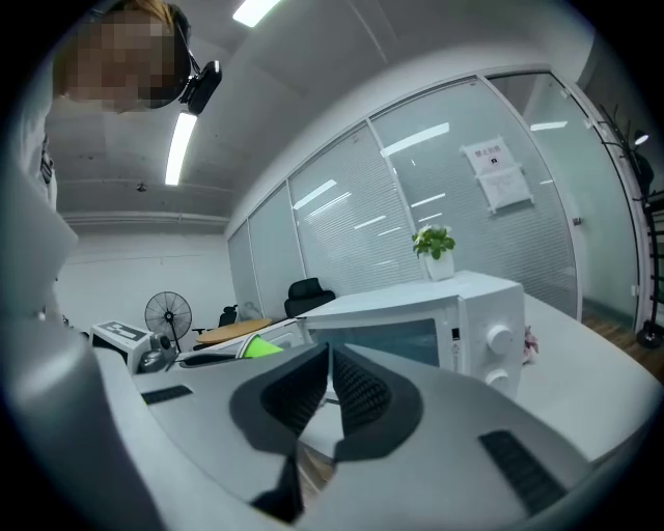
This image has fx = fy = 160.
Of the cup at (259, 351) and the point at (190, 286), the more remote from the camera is the point at (190, 286).
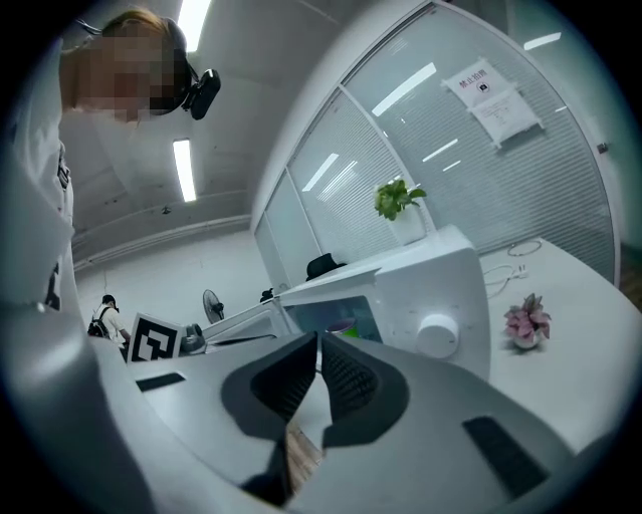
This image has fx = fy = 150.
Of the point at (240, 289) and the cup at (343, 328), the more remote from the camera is the point at (240, 289).
